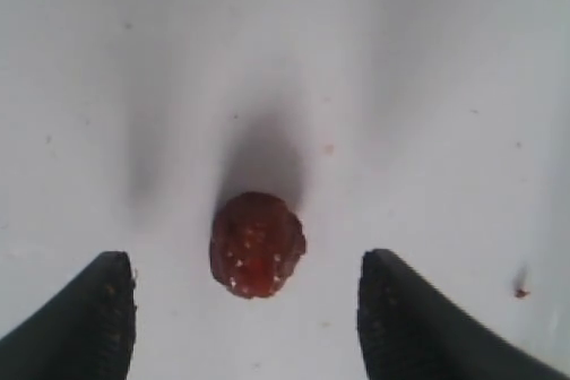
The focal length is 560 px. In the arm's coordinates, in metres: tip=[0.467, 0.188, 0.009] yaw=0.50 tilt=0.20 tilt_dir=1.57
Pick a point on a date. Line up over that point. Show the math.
Date: at (256, 243)
Spot straight below the gripper: (247, 285)
Gap right in the picture ≈ 0.002 m
Gap up in the picture ≈ 0.009 m
Picture right, in the arm's axes = (cos(yaw), sin(yaw)) = (cos(0.50), sin(0.50)) = (0.878, 0.479)
Picture up, in the arm's axes = (-sin(yaw), cos(yaw)) = (-0.479, 0.878)
Move = gap right * picture right + gap up * picture up = 0.002 * (0.878, 0.479) + 0.009 * (-0.479, 0.878) = (-0.003, 0.009) m
New position = tip + move = (0.467, 0.188) + (-0.003, 0.009) = (0.464, 0.197) m
Length of the move = sqrt((-0.003)^2 + 0.009^2) = 0.009 m
Lined up before the move (within 0.02 m)? 0.009 < 0.02, so yes
